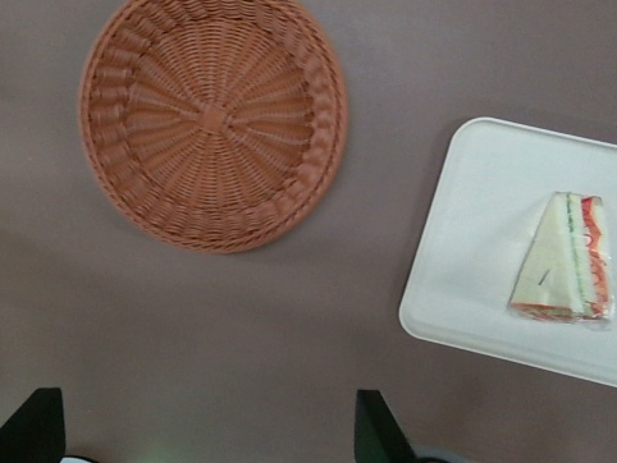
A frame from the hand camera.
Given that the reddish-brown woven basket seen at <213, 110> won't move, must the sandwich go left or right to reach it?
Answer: left
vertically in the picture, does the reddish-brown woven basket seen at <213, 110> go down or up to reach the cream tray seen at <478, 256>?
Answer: down
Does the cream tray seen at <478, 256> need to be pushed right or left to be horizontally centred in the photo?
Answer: left
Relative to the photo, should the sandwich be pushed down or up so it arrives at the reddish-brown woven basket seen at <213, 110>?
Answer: up
